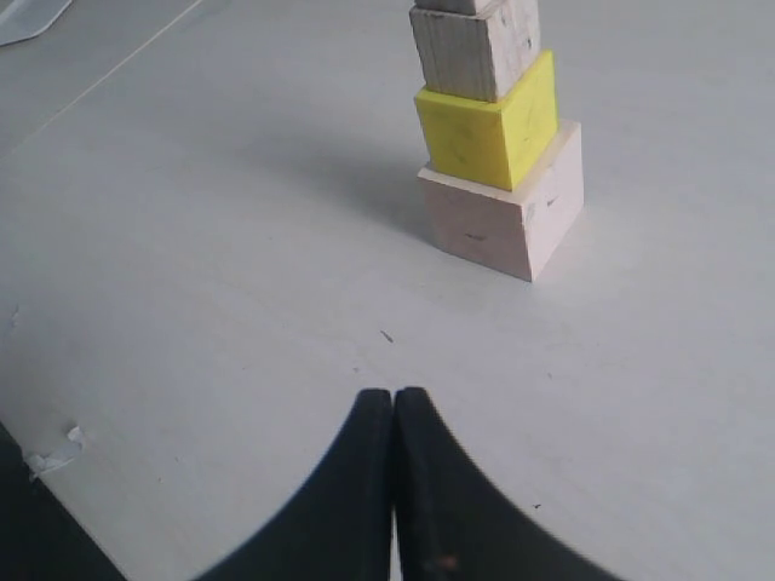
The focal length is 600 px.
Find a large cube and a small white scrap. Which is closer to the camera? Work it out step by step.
Large cube: at (503, 218), depth ≈ 37.4 cm
Small white scrap: at (55, 458), depth ≈ 44.1 cm
Depths: 37.4 < 44.1
Closer to the camera: large cube
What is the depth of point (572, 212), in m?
0.43
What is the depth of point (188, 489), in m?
0.39
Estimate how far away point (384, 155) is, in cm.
55.2
